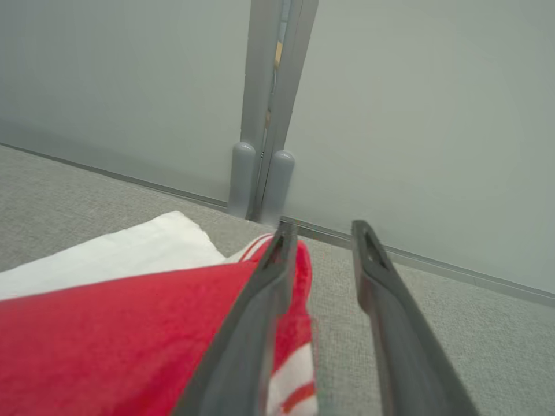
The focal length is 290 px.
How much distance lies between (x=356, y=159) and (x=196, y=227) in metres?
0.315

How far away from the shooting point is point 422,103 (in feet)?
1.274

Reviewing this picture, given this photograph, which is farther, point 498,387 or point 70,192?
point 70,192

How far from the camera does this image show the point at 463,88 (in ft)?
1.188

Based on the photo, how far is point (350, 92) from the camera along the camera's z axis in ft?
1.316

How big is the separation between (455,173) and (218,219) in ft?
1.327

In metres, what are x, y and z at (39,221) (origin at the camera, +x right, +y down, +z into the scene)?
(-0.162, 0.009, 0.210)

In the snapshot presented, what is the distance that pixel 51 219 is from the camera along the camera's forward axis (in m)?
0.214

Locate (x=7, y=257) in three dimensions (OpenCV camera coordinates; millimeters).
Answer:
(-161, 30, 184)

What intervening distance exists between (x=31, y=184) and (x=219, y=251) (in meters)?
0.156

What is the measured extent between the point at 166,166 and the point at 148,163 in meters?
0.034

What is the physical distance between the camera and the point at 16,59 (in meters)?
0.457

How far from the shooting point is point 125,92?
46.6cm

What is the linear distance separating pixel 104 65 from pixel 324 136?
13.41 inches

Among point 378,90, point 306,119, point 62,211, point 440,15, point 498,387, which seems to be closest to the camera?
point 498,387

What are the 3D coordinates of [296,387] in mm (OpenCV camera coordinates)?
(11, 100, 157)

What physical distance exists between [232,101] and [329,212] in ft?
0.841

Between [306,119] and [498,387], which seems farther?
[306,119]

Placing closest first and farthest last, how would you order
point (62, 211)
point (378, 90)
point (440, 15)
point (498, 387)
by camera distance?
point (498, 387) < point (62, 211) < point (440, 15) < point (378, 90)

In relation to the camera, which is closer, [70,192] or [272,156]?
[70,192]

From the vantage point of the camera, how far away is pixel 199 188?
0.561m

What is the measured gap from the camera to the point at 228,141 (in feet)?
1.621

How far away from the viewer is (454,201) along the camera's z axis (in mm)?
479
